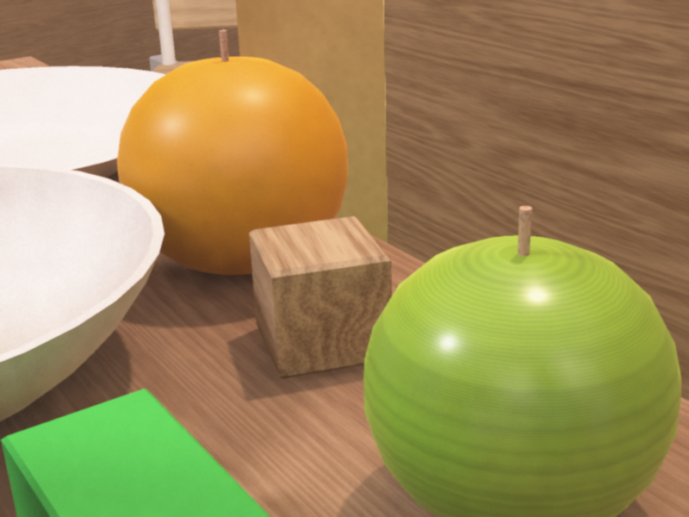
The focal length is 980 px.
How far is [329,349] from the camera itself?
28.2cm

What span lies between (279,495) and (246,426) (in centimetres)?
3.1

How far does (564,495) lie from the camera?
0.615 ft

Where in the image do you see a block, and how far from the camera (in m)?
(318, 293), 0.274 m

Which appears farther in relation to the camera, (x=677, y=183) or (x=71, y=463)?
(x=677, y=183)

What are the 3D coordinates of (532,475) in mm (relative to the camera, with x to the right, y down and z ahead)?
(36, 41, 186)

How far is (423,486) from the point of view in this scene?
19.9cm

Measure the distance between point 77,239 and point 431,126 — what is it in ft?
1.883

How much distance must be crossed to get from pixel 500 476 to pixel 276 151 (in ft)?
0.501

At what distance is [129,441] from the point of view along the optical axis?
19.9 cm

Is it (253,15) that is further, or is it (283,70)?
(253,15)

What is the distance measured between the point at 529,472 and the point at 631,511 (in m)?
0.053

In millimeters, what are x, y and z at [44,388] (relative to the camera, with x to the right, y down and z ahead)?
(-74, 32, 243)

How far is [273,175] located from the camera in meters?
0.310

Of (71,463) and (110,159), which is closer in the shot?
(71,463)

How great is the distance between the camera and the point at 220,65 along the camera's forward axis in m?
0.325

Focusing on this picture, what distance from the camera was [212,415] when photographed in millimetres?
267

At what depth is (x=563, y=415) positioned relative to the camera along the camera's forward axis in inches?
7.19
